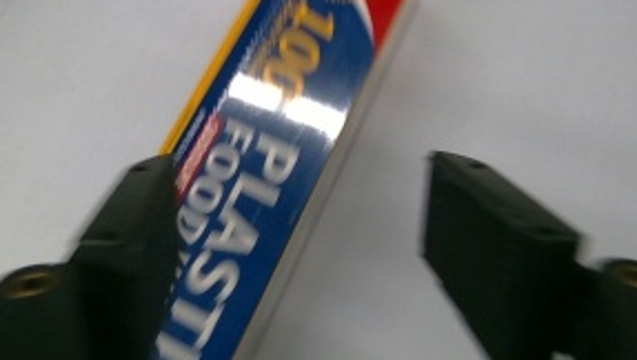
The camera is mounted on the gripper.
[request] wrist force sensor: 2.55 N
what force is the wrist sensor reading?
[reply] 2.55 N
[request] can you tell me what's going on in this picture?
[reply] a robot gripper's two dark fingers are open over a pale surface, with a printed box lying at an angle near the left finger.
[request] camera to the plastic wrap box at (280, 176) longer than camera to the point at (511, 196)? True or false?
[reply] true
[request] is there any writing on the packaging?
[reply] yes, there's large printed lettering on it.
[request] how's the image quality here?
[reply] a bit blurry, with some glare
